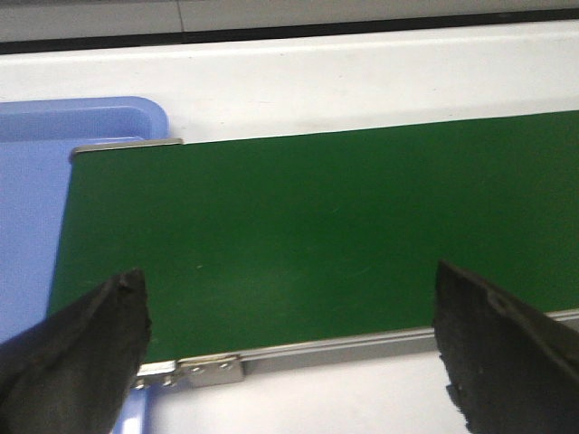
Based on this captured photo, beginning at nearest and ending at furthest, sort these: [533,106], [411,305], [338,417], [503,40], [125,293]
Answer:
[125,293] < [411,305] < [338,417] < [533,106] < [503,40]

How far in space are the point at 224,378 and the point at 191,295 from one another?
0.06 meters

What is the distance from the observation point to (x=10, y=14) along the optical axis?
0.42 m

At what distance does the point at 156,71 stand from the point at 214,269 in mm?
252

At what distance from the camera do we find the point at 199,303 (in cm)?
26.1

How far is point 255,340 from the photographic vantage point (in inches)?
9.87

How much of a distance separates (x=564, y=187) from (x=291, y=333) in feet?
0.70

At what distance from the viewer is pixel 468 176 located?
0.31 m

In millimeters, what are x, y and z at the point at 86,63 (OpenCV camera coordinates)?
(-201, -132, 442)

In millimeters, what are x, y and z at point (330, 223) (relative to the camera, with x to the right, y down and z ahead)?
(26, 18, 290)

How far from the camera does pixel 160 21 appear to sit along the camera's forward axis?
0.45 m

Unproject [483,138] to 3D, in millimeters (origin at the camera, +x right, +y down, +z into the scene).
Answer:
(142, -43, 329)

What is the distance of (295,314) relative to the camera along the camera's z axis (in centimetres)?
25.9

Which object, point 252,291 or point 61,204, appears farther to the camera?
point 61,204

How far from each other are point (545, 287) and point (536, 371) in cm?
23.5

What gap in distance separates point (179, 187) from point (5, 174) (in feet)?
0.58

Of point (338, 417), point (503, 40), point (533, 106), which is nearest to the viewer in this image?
point (338, 417)

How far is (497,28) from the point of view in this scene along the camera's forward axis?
1.609 ft

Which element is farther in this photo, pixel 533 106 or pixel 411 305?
pixel 533 106

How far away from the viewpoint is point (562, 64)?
18.25 inches

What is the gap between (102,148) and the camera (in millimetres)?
312

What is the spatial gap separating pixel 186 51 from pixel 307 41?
4.94 inches

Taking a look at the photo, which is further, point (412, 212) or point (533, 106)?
point (533, 106)
